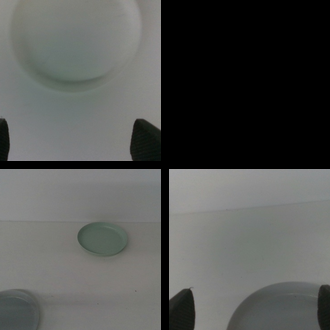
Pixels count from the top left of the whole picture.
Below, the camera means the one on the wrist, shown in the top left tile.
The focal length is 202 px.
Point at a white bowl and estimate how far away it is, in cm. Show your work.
Position in the image: (75, 42)
Endpoints: (12, 46), (138, 46)
Size in pixels = 138 - 12 = 126 px
Real size ≈ 18.2 cm
Distance from the camera = focal length × real size / size in pixels = 202 × 18.2 / 126 = 29.2 cm
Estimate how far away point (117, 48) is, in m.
0.291
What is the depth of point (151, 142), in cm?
9.5
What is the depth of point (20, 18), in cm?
30.5
